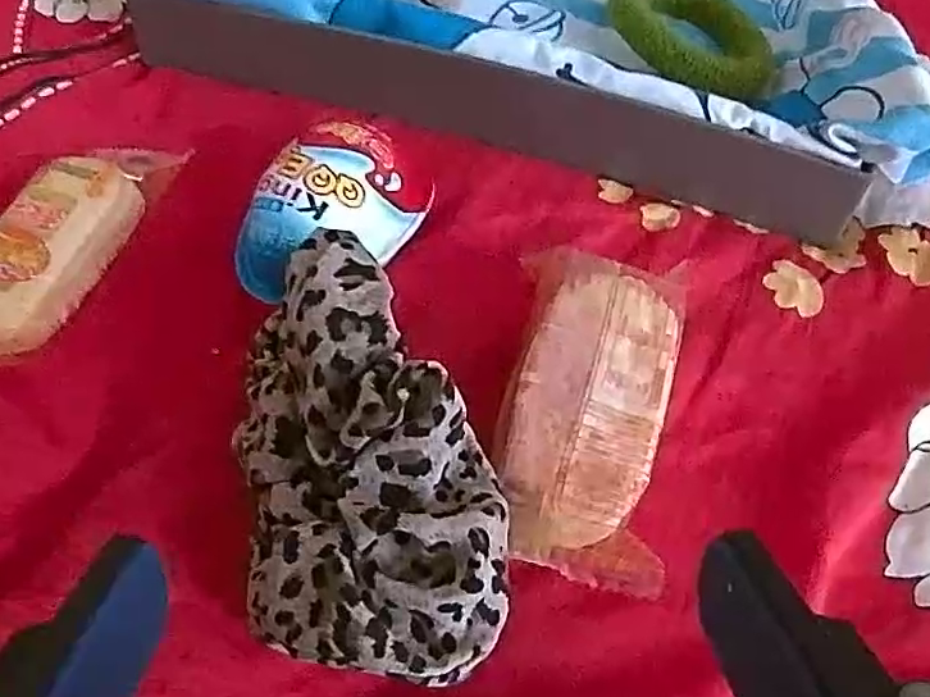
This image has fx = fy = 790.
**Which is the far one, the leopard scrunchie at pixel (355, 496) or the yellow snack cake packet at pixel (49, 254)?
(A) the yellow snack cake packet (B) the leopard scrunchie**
A

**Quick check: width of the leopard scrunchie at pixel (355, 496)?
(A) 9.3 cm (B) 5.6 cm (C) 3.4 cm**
B

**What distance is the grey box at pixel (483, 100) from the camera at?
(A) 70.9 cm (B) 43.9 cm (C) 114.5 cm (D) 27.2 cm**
D

